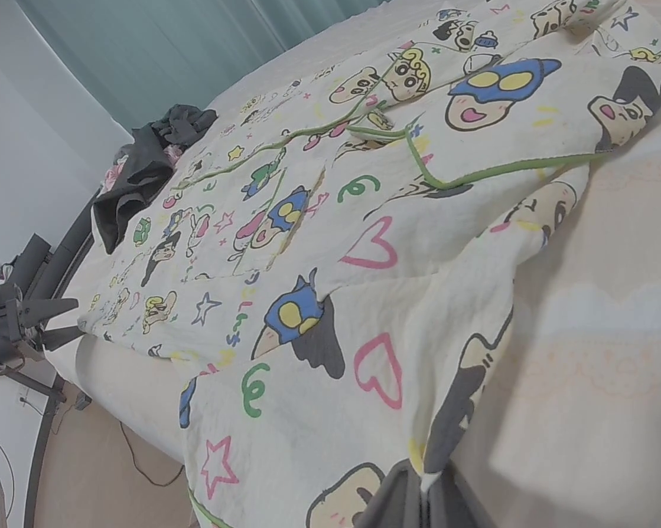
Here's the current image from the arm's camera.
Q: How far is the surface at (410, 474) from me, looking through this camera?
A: ~6.7 cm
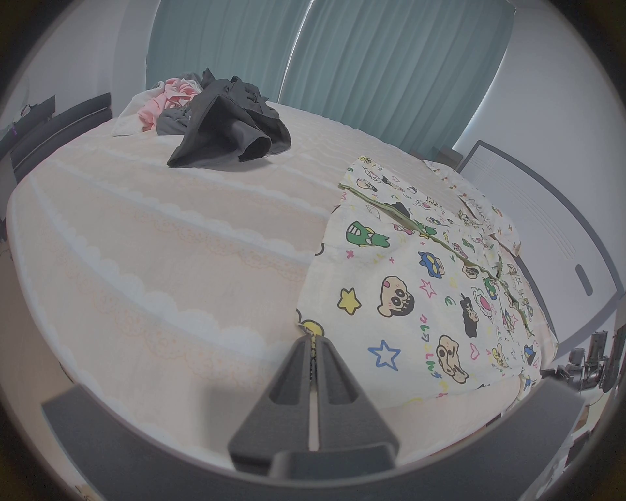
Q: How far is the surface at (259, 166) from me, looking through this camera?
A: ~22.6 cm
